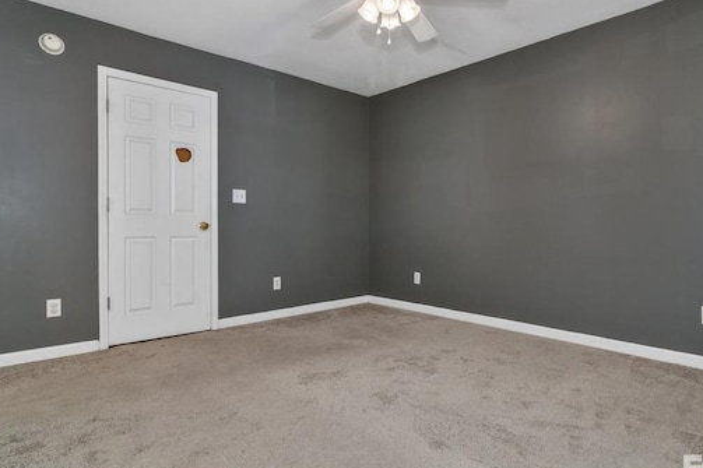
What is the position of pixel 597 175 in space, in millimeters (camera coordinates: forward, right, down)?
(3006, 1907, -453)

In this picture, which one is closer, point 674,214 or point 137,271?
point 674,214

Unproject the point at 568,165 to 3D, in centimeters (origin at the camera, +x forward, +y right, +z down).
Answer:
(318, 177, -56)

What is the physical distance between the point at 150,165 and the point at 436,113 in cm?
272

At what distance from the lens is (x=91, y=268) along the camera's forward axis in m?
3.16

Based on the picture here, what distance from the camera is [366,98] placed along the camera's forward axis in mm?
4922

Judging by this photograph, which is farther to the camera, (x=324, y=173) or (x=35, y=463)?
(x=324, y=173)

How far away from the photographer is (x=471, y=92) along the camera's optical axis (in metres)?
3.85

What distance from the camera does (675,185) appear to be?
8.51ft

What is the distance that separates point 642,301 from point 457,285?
5.21ft

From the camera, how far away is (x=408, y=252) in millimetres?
4474

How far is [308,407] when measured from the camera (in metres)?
2.10

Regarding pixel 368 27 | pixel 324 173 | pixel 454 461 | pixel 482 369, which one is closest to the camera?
pixel 454 461

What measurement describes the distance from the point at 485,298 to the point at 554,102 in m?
1.81

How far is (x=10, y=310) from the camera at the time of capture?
2876mm

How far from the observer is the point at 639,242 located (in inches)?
109

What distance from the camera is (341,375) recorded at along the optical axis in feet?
8.35

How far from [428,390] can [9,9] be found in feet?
12.0

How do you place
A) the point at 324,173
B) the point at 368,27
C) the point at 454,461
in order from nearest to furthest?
the point at 454,461 < the point at 368,27 < the point at 324,173

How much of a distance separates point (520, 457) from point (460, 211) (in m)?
2.67

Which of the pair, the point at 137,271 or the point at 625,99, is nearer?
the point at 625,99

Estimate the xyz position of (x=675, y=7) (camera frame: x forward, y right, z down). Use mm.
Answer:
(2597, 2190, -1526)

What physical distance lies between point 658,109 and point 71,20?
421 cm
